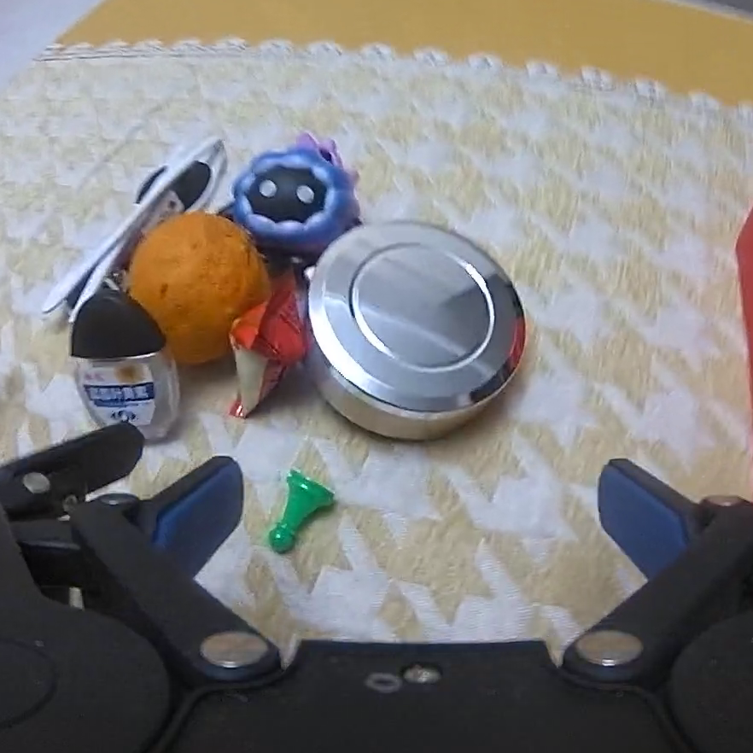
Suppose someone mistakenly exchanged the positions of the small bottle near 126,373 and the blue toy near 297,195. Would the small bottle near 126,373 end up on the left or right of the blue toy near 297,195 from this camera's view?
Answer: right
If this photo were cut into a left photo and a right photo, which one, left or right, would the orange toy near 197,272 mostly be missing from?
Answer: right
